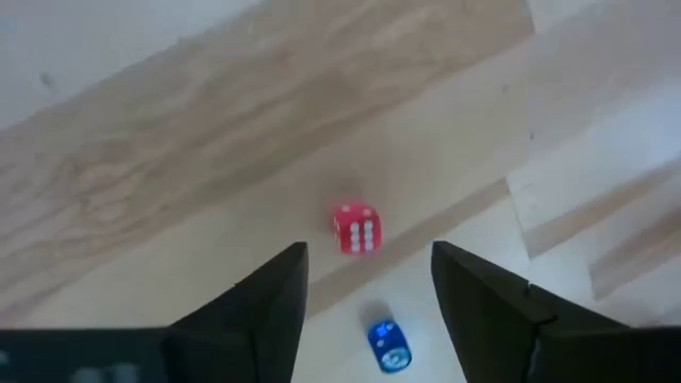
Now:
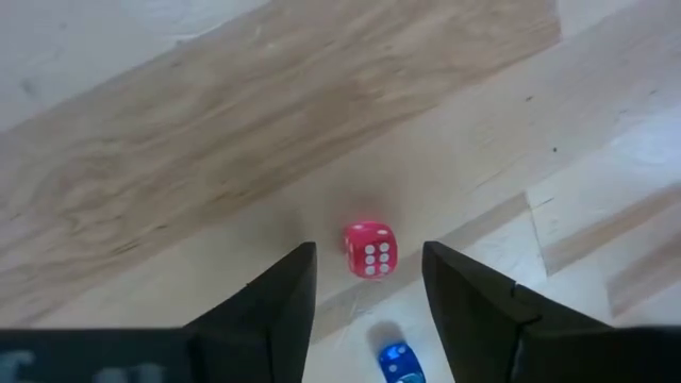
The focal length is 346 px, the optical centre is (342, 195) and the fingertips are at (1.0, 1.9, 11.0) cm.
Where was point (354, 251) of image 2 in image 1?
[340, 229]
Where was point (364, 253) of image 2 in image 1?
[349, 231]
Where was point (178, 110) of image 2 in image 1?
[178, 101]
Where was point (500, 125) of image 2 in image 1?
[479, 113]
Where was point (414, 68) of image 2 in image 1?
[396, 61]
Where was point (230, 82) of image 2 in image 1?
[226, 75]
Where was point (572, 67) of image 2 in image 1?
[546, 60]
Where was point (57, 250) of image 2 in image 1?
[74, 228]
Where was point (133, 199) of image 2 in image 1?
[139, 182]
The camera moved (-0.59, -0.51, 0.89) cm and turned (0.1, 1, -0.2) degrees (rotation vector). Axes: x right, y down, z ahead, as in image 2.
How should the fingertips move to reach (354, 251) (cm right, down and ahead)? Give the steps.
Same point in image 1: (340, 229)
Lens distortion: small
Without the rotation = (340, 229) rotated by (-0.1, -1, 0.2) degrees = (334, 230)
Parallax in y = 230 - 251 = -21 px
Pixels from centre = 230 - 195 = 35 px
Depth = (focal length * move down - pixels from centre * move ahead) / parallax = (346 * (-0.51) - 35 * 0.89) / (-21) = (-176.46 - 31.15) / (-21) = -207.61 / (-21) = 9.9 cm
Right of the camera = (x - centre x) * depth / focal length = (354 - 342) * 9.9 / 346 = 0.3 cm
Down from the camera = (y - centre y) * depth / focal length = (251 - 195) * 9.9 / 346 = 1.6 cm
From the fingertips = (right, down, depth) - fingertips = (0.3, 1.6, 9.9) - (1.0, 1.9, 11.0) = (-0.7, -0.3, -1.1) cm
Between the fingers? yes
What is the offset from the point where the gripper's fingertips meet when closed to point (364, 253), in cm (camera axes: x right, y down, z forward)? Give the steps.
Same point in image 1: (349, 231)
Lens distortion: small
Without the rotation = (349, 231) rotated by (-0.1, -1, 0.2) degrees = (343, 232)
Parallax in x = 343 - 364 = -21 px
Pixels from centre = 343 - 342 = 1 px
Depth = (focal length * move right - pixels from centre * move ahead) / parallax = (346 * (-0.59) - 1 * 0.89) / (-21) = (-204.14 - 0.89) / (-21) = -205.03 / (-21) = 9.8 cm
Right of the camera = (x - centre x) * depth / focal length = (364 - 342) * 9.8 / 346 = 0.6 cm
Down from the camera = (y - centre y) * depth / focal length = (253 - 195) * 9.8 / 346 = 1.6 cm
From the fingertips = (right, down, depth) - fingertips = (0.6, 1.6, 9.8) - (1.0, 1.9, 11.0) = (-0.4, -0.3, -1.2) cm
Between the fingers? yes
